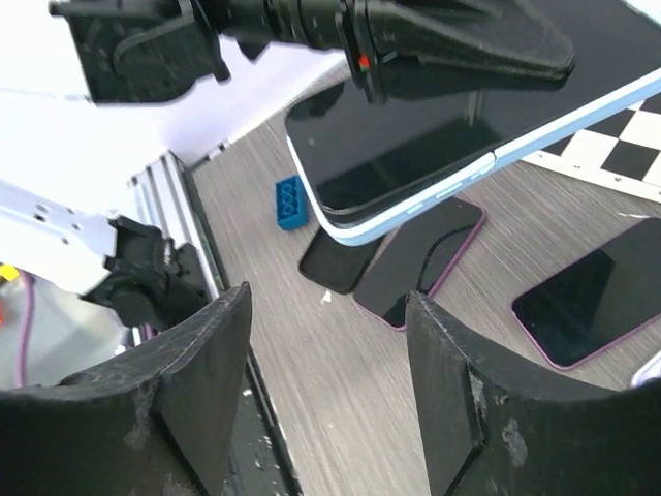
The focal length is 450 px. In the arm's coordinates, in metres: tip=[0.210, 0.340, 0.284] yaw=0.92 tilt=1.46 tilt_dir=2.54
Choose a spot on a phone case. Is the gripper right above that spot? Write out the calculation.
Phone case: at (334, 264)
Going straight down, the gripper lands at: (462, 438)
Offset right in the picture ≈ -0.109 m
Offset up in the picture ≈ 0.181 m
Picture right, in the arm's axes = (cos(yaw), sin(yaw)) = (cos(0.92), sin(0.92)) = (0.606, 0.796)
Picture up, in the arm's axes = (-sin(yaw), cos(yaw)) = (-0.796, 0.606)
Move = offset right × picture right + offset up × picture up = -0.109 × (0.606, 0.796) + 0.181 × (-0.796, 0.606) = (-0.210, 0.023) m
New position = tip + move = (0.210, 0.340) + (-0.210, 0.023) = (0.000, 0.363) m
Distance to move = √((-0.210)² + 0.023²) = 0.211 m
Lined up (within 0.02 m)? 0.211 ≥ 0.02, so no
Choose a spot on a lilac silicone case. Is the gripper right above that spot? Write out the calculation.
Lilac silicone case: at (473, 233)
Going straight down, the gripper lands at: (462, 438)
Offset right in the picture ≈ 0.039 m
Offset up in the picture ≈ 0.182 m
Picture right, in the arm's axes = (cos(yaw), sin(yaw)) = (cos(0.92), sin(0.92)) = (0.606, 0.796)
Picture up, in the arm's axes = (-sin(yaw), cos(yaw)) = (-0.796, 0.606)
Move = offset right × picture right + offset up × picture up = 0.039 × (0.606, 0.796) + 0.182 × (-0.796, 0.606) = (-0.121, 0.141) m
New position = tip + move = (0.210, 0.340) + (-0.121, 0.141) = (0.089, 0.481) m
Distance to move = √((-0.121)² + 0.141²) = 0.186 m
Lined up (within 0.02 m)? 0.186 ≥ 0.02, so no
